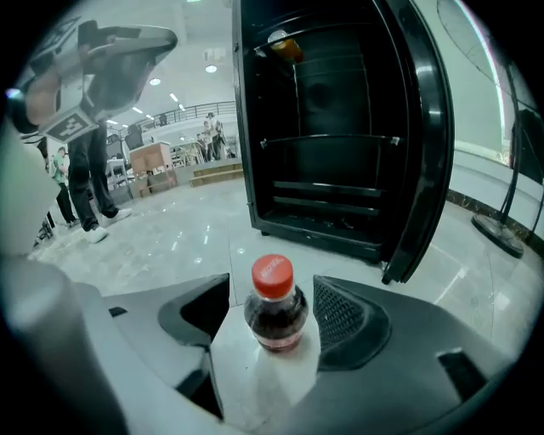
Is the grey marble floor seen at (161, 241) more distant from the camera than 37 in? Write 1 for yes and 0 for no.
0
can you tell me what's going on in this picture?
a gripper has a small red-capped bottle of dark drink between its jaws in front of an open black fridge, in a bright room with a shiny floor and people in the background.
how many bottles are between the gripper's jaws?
there's one bottle between the jaws.
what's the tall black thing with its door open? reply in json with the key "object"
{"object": "fridge"}
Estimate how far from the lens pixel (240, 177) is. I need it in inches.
67
